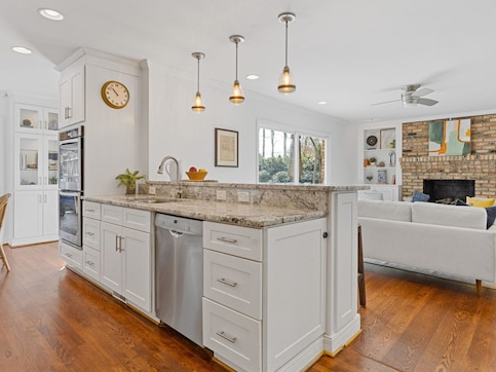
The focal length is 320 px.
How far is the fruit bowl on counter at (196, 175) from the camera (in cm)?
335.2
